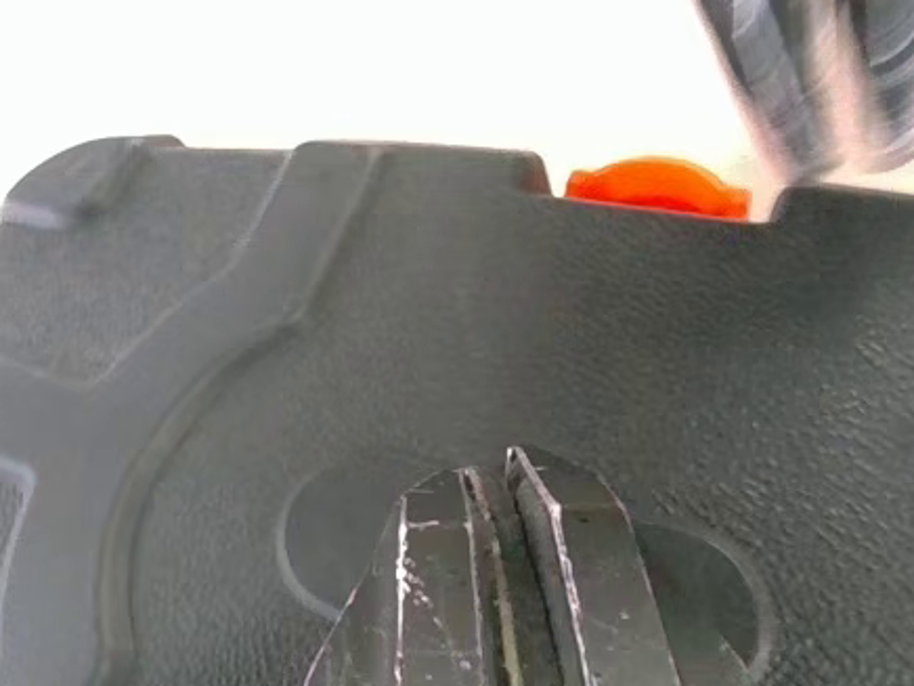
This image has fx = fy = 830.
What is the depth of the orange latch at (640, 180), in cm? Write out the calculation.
Actual span ≈ 3.1 cm
Endpoints: (573, 172), (750, 195)
Span in pixels = √((750 - 573)² + (195 - 172)²) = 178 px
Depth = focal length × actual span / span in pixels = 830 × 3.1 / 178 = 14.5 cm
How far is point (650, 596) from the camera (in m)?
0.078
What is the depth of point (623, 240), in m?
0.132
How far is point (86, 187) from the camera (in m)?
0.160
